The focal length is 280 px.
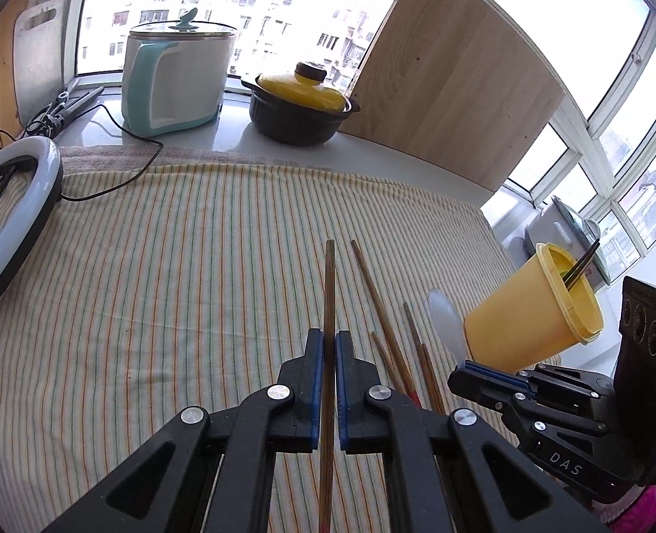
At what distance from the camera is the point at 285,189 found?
32.0 cm

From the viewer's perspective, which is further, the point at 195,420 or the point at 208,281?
the point at 208,281

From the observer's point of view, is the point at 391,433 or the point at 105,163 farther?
the point at 105,163

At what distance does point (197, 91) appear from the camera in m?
0.285

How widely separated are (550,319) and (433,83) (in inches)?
18.69

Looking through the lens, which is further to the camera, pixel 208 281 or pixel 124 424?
pixel 208 281

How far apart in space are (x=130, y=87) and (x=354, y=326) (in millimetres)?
360

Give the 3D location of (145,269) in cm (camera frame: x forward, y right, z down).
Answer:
(19.6, -15.3, 0.2)

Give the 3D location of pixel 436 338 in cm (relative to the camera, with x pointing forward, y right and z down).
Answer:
(27.8, 11.8, 7.8)

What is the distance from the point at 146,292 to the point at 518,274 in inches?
13.75

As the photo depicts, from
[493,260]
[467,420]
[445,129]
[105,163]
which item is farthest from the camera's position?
[445,129]

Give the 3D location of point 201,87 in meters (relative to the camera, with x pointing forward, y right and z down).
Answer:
(0.285, -0.169, -0.239)

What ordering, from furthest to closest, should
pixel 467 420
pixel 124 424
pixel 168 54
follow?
pixel 168 54
pixel 124 424
pixel 467 420

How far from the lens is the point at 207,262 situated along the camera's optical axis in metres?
0.226

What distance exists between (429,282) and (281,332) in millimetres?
197

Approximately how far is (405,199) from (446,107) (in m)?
0.272

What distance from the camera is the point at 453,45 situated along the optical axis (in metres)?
0.360

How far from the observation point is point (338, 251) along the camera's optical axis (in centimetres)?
29.5

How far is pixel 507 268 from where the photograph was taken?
44.2 cm

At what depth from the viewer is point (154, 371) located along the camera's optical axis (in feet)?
0.516

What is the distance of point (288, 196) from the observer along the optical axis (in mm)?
316

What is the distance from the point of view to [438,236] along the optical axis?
1.303 feet

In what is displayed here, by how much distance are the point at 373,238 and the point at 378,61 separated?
33.7 cm
